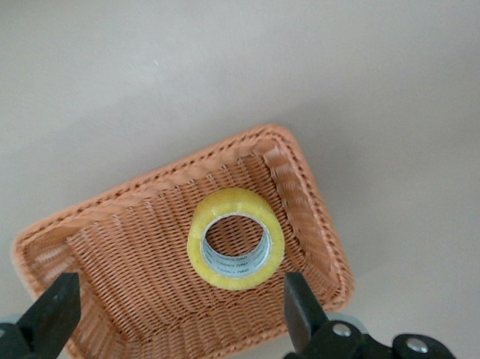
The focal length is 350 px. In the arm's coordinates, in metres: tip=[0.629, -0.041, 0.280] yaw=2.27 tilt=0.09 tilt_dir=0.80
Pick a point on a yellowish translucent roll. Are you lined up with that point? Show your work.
Yellowish translucent roll: pixel (231, 272)
Spot straight below the gripper: (193, 171)
Offset right in the image: about 0.039 m
Offset up in the image: about -0.118 m
Image right, in the arm's axes = (cos(yaw), sin(yaw)) = (cos(2.27), sin(2.27)) = (-0.644, 0.765)
Image up, in the arm's axes = (-sin(yaw), cos(yaw)) = (-0.765, -0.644)
Move = offset right * image right + offset up * image up = 0.039 * (-0.644, 0.765) + (-0.118) * (-0.765, -0.644) = (0.065, 0.106) m
Goal = tip + move = (0.629, -0.041) + (0.065, 0.106) = (0.694, 0.065) m
Distance to move = sqrt(0.065^2 + 0.106^2) = 0.124 m
Lined up (within 0.02 m)? 0.124 >= 0.02, so no
